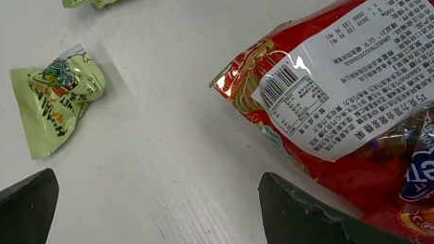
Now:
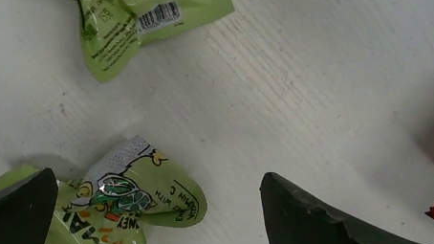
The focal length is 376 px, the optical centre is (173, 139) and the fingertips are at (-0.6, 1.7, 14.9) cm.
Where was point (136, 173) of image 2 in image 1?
[72, 62]
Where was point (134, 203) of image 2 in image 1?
[65, 77]
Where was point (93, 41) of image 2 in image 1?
out of view
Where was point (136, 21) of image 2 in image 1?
out of view
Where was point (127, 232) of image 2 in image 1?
[65, 110]
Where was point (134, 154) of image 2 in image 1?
[74, 52]
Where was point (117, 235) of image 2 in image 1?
[58, 108]
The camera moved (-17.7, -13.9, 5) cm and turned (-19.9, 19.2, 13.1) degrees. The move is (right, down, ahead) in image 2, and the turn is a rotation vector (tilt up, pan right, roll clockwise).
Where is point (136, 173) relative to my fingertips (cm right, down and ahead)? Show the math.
Same point in image 1: (72, 62)
Lens distortion: small
With the camera's turn undone = (72, 62) rotated by (19.9, -19.2, -13.1) degrees = (-153, -69)
Parallax in x = -153 − 136 = -289 px
Pixels from centre = -153 − 173 = -326 px
Depth = (focal length × move right − pixels from centre × move ahead) / parallax = (376 × (-17.7) − (-326) × 5) / (-289) = (-6655.2 − (-1630)) / (-289) = -5025.2 / (-289) = 17.4 cm
Right of the camera = (x − centre x) × depth / focal length = (136 − 173) × 17.4 / 376 = -1.7 cm
Down from the camera = (y − centre y) × depth / focal length = (173 − 139) × 17.4 / 376 = 1.6 cm
From the fingertips = (right, down, depth) − fingertips = (-1.7, 1.6, 17.4) − (-0.6, 1.7, 14.9) = (-1.1, -0.1, 2.5) cm
If I closed now, would that point be between the fingertips? no
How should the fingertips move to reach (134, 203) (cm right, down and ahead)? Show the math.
Same point in image 1: (65, 77)
Lens distortion: small
With the camera's turn undone = (65, 77) rotated by (19.9, -19.2, -13.1) degrees = (-155, -46)
Parallax in x = -155 − 134 = -289 px
Pixels from centre = -155 − 173 = -328 px
Depth = (focal length × move right − pixels from centre × move ahead) / parallax = (376 × (-17.7) − (-328) × 5) / (-289) = (-6655.2 − (-1640)) / (-289) = -5015.2 / (-289) = 17.4 cm
Right of the camera = (x − centre x) × depth / focal length = (134 − 173) × 17.4 / 376 = -1.8 cm
Down from the camera = (y − centre y) × depth / focal length = (203 − 139) × 17.4 / 376 = 3.0 cm
From the fingertips = (right, down, depth) − fingertips = (-1.8, 3.0, 17.4) − (-0.6, 1.7, 14.9) = (-1.2, 1.3, 2.5) cm
If I closed now, would that point be between the fingertips? no
